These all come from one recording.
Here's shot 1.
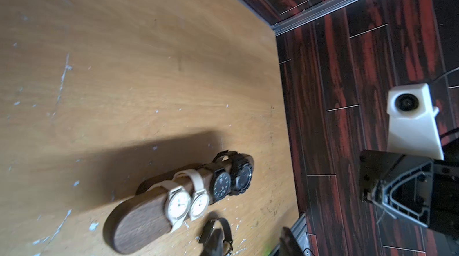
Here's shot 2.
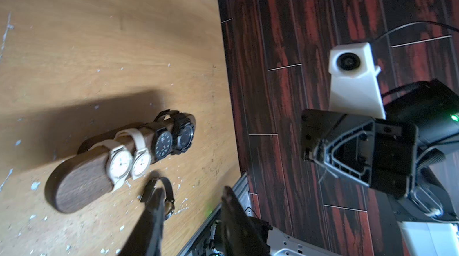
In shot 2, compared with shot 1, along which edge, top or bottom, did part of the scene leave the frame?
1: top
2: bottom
1
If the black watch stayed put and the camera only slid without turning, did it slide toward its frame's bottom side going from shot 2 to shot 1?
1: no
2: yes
1
